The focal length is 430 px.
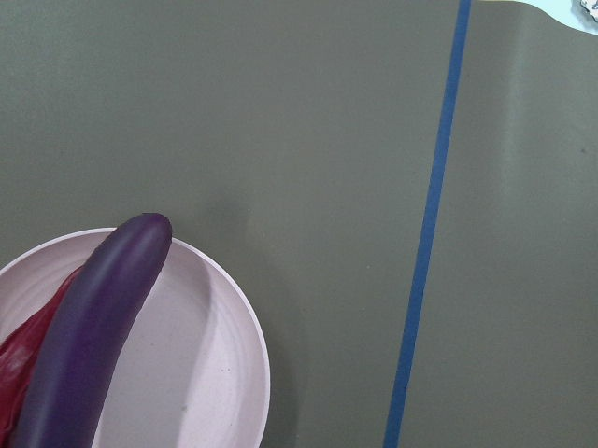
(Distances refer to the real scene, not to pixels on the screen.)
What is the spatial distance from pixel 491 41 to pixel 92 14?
33.1cm

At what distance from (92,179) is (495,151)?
0.314 meters

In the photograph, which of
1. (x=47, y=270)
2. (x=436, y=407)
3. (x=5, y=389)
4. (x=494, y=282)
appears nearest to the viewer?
(x=5, y=389)

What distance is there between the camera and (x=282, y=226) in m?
0.323

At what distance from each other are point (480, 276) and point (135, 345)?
25.5cm

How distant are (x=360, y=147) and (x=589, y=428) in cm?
26.8

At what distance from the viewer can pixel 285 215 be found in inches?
12.80

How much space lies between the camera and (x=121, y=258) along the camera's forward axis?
248 mm

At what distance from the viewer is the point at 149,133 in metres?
0.329

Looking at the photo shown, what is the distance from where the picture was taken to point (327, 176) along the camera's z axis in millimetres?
334

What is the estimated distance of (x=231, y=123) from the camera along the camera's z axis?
33.6 centimetres

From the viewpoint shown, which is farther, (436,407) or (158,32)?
(158,32)

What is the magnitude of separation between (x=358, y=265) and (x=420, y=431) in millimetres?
123

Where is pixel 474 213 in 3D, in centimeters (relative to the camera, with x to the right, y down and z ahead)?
(13.7, -1.0, 33.9)

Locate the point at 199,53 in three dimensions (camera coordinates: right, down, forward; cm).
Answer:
(-7.9, -13.8, 34.6)

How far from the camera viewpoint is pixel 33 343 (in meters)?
0.260

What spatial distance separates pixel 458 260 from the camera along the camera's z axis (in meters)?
0.330

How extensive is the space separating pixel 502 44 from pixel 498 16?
0.028 meters

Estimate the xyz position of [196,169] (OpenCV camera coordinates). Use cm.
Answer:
(-7.7, -4.3, 32.6)

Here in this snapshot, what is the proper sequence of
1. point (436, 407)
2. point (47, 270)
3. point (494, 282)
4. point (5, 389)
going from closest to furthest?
point (5, 389) < point (47, 270) < point (436, 407) < point (494, 282)

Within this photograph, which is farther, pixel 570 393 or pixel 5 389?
pixel 570 393

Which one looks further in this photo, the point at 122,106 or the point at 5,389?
the point at 122,106

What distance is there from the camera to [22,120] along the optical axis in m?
0.322
